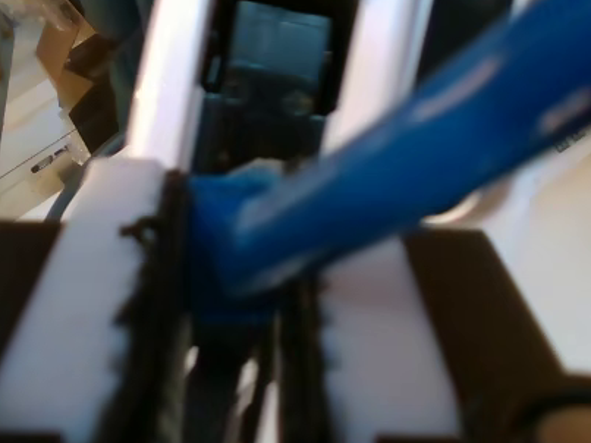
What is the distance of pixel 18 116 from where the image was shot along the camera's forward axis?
16.329 feet

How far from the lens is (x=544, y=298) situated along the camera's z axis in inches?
63.73

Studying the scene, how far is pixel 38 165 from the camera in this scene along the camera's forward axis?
16.108ft

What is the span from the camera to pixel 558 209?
166.9 cm

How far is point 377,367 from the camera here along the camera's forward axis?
0.238 feet

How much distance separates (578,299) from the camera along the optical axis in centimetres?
162.0

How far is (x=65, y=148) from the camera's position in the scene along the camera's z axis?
4.925 meters
